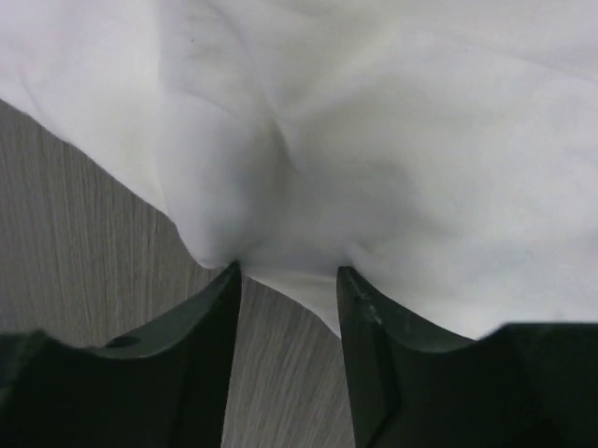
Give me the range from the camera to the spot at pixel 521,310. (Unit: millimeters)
120 mm
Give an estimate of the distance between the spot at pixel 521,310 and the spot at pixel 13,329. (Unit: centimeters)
36.3 cm
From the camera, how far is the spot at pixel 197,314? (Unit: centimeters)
9.3 cm
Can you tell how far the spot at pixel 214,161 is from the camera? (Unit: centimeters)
13.4 cm
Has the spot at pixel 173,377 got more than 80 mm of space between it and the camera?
nope
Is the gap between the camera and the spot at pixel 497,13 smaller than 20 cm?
yep
